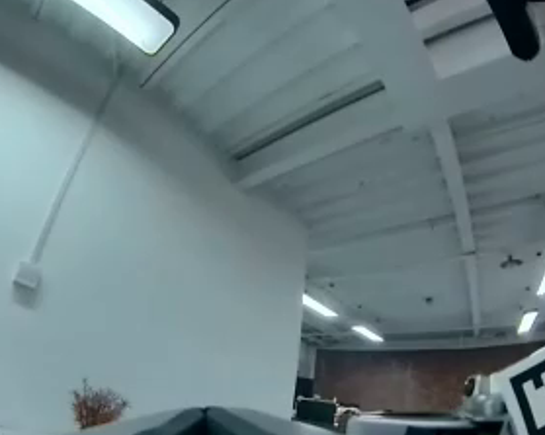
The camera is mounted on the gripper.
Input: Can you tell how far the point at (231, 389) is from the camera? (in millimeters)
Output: Estimated at 1561 millimeters.
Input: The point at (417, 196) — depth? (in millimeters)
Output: I'd say 2411 millimeters.
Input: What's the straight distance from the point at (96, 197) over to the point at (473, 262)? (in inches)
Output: The distance is about 129.8 inches.
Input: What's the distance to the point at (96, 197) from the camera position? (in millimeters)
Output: It's about 1222 millimeters away.
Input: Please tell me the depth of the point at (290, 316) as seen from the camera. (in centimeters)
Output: The depth is 225.6 centimeters.
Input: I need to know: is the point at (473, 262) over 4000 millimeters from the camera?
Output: Nope
